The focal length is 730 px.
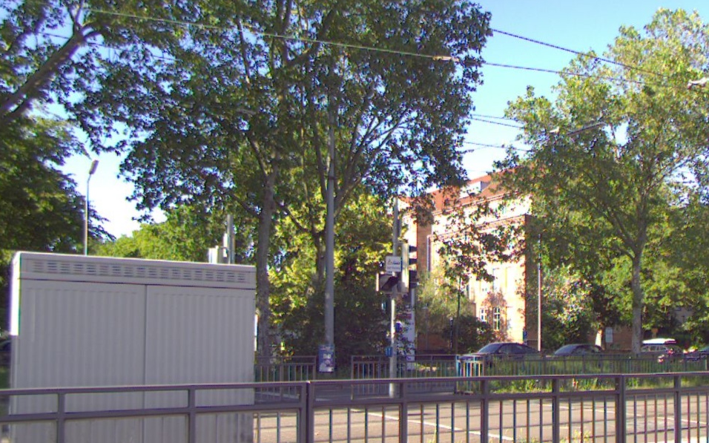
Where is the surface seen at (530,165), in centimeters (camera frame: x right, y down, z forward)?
(849, -254, 3518)

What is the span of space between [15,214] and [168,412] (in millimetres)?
38004

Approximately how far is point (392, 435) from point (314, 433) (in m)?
1.08

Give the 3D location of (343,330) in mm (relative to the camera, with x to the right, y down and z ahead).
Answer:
(-393, 3669, 25410)

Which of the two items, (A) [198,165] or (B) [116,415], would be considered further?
(A) [198,165]

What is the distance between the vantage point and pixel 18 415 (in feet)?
12.4

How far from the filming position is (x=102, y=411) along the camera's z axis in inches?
159

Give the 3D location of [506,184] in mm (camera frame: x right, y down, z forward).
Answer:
(7600, -1749, 36322)

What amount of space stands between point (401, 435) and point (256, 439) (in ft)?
6.04

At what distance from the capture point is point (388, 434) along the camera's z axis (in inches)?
360

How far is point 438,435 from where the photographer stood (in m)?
9.28

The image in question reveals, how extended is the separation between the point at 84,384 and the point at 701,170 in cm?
3650

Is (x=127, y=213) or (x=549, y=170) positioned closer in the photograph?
(x=127, y=213)

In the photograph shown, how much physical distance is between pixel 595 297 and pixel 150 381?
63265mm

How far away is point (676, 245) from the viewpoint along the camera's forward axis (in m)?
43.0

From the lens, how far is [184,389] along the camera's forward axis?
4487 mm

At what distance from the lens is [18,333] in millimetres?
4163

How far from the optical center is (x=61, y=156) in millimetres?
41083

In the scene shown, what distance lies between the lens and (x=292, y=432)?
9651 millimetres

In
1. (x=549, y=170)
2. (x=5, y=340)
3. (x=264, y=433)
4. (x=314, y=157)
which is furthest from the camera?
(x=549, y=170)

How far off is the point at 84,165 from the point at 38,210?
7719 millimetres

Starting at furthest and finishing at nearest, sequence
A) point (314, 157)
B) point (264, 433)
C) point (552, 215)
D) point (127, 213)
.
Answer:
point (552, 215) > point (314, 157) > point (127, 213) > point (264, 433)

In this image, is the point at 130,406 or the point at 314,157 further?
the point at 314,157
